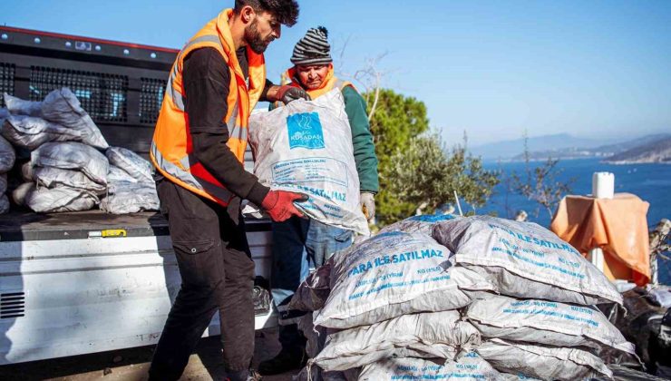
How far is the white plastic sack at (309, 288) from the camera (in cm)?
284.2
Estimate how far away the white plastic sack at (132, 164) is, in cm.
406.6
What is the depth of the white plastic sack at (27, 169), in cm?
358.6
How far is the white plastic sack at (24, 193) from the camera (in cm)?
349.6
